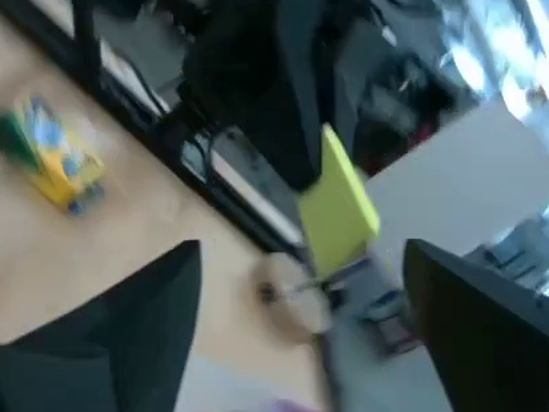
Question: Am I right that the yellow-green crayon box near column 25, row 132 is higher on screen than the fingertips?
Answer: yes

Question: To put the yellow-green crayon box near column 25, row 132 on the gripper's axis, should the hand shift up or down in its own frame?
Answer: down

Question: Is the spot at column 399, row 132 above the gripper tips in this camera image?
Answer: yes

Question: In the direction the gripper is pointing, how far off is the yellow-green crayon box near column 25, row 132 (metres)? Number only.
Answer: 0.279

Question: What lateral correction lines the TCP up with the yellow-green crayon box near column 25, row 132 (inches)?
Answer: left by 8.7

